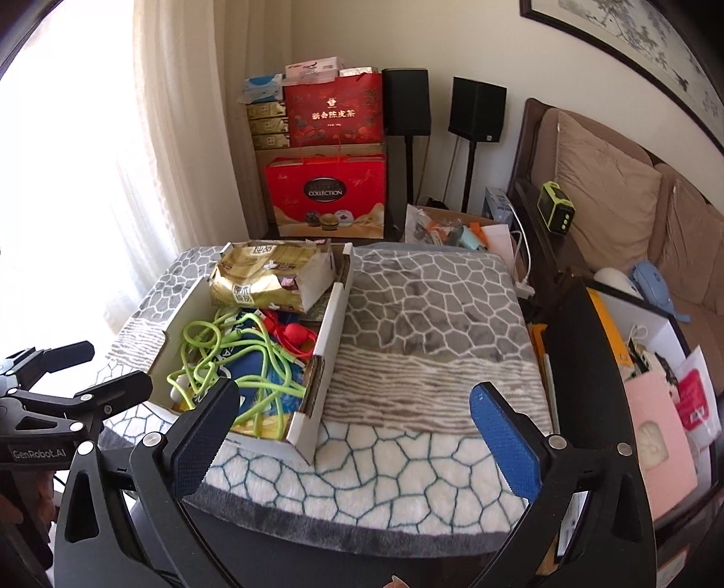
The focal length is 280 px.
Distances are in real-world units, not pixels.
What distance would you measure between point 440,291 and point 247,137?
0.721m

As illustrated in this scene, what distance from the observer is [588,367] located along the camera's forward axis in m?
0.222

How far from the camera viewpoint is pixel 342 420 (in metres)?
0.242

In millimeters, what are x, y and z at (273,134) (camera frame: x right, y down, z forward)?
(-245, -502, 704)

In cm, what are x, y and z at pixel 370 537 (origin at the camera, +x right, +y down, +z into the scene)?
(1.3, 18.7, 16.0)

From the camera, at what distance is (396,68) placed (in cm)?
58.8

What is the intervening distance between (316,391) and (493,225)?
0.804 meters

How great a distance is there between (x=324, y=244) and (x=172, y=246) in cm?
40.9

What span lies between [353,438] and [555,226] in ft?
2.087

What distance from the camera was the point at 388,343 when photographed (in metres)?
0.309

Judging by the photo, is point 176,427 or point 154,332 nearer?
point 176,427

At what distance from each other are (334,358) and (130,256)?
54.4 centimetres

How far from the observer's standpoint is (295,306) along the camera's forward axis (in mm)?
270

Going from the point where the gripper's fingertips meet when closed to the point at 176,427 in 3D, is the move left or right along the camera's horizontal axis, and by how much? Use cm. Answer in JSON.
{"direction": "left", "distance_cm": 5.6}

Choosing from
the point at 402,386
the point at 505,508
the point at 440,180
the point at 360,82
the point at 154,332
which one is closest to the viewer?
the point at 505,508

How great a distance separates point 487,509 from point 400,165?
1.025 meters

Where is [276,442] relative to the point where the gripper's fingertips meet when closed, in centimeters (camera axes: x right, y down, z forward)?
(-5.5, 6.1, 4.0)

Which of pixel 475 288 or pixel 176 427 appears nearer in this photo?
pixel 176 427

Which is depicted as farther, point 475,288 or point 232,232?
point 232,232

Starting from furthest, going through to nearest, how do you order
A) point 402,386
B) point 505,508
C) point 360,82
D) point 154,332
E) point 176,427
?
1. point 360,82
2. point 154,332
3. point 402,386
4. point 505,508
5. point 176,427

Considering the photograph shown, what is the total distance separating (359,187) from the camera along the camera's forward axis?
697 millimetres

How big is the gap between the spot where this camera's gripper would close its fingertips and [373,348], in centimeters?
17.7

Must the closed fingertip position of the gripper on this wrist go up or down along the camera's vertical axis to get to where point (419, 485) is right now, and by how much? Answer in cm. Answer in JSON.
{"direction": "down", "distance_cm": 11.9}

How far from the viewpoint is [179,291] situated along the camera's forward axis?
0.395 meters

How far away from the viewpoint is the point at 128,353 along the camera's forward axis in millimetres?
302

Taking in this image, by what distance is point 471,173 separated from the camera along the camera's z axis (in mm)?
906

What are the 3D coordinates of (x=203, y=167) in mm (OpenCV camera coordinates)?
(-354, -314, 529)
